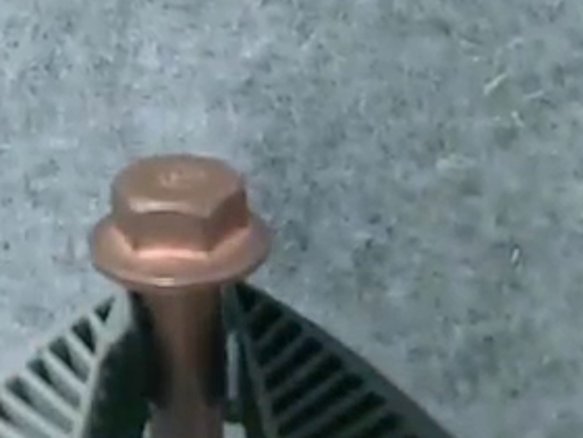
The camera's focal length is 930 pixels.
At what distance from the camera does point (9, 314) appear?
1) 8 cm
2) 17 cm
2
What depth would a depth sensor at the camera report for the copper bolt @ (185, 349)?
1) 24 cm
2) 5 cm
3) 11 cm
3
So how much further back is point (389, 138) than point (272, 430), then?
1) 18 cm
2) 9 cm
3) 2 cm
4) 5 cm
2
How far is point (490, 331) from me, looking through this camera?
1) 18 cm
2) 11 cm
1
